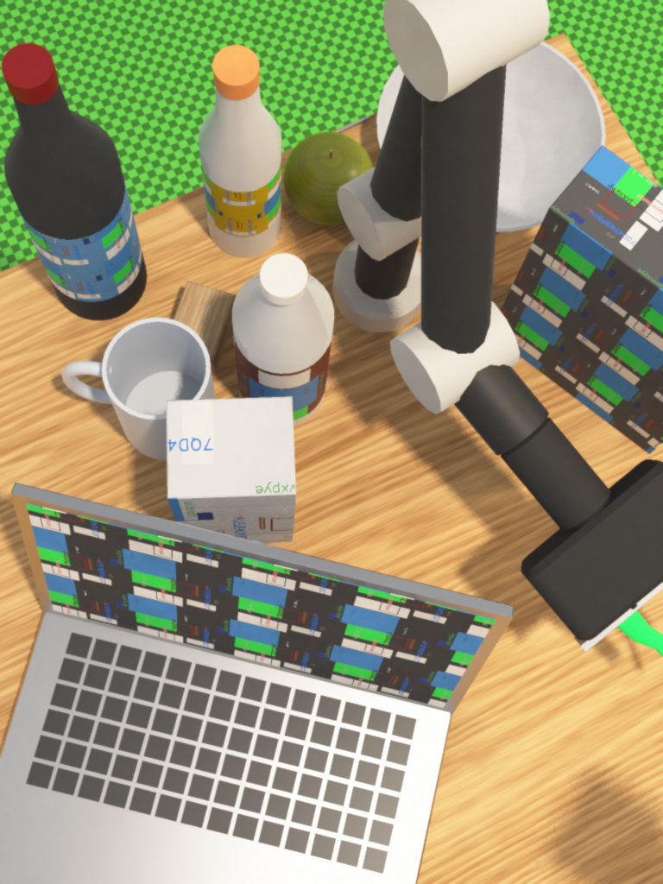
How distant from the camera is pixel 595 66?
1.758 m

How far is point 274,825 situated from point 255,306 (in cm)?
37.0

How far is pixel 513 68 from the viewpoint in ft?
3.357

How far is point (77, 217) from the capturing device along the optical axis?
800 mm

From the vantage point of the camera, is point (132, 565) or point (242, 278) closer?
point (132, 565)

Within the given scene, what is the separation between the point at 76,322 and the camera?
3.187 feet

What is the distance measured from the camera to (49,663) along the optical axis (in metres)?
0.885

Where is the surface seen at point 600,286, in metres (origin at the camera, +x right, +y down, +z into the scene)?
(0.180, -0.104, 0.805)

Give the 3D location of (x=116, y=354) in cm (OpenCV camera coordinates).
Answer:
(-15.5, -6.3, 86.9)

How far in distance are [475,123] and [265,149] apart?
25.5 centimetres

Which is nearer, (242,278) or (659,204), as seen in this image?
(659,204)

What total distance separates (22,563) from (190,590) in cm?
18.6

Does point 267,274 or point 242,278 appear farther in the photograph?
point 242,278

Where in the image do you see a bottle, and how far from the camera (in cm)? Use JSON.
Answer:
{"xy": [71, 193], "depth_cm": 78.2}

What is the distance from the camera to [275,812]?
33.94 inches

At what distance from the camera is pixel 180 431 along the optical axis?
0.785 meters

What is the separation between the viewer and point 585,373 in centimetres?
92.3

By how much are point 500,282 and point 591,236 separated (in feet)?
0.765
